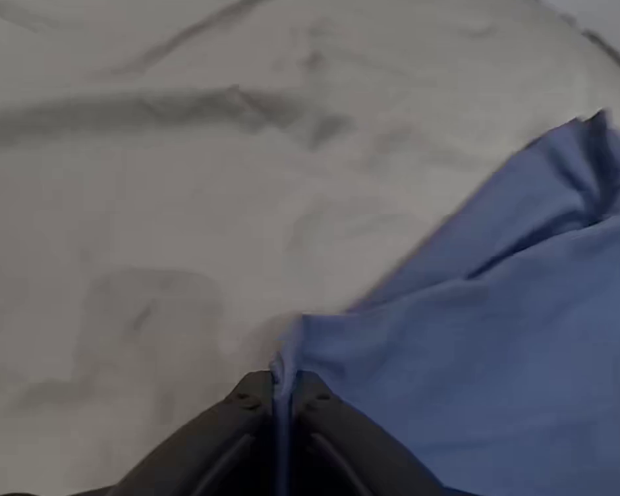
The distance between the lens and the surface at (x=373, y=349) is 0.15 m.
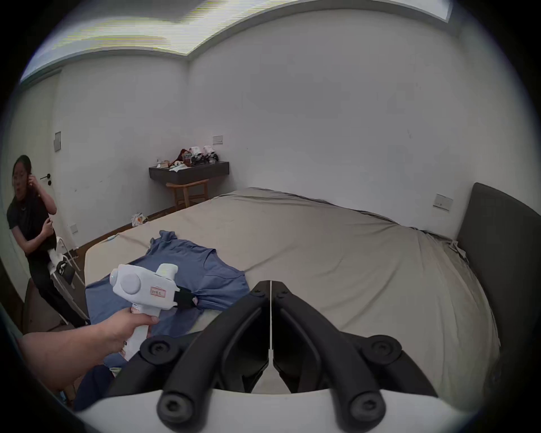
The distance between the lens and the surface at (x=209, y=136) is 1.66 m.
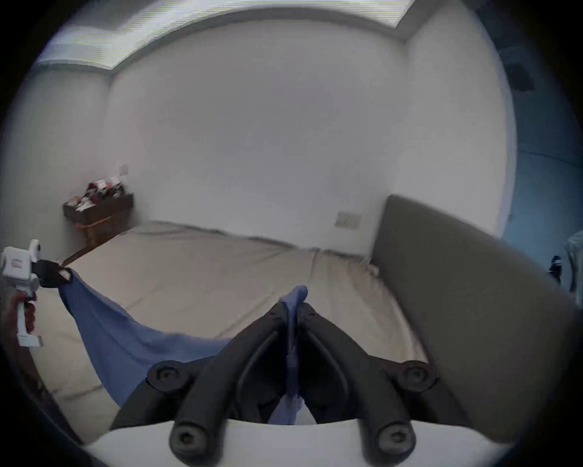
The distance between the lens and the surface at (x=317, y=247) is 1.28 m.
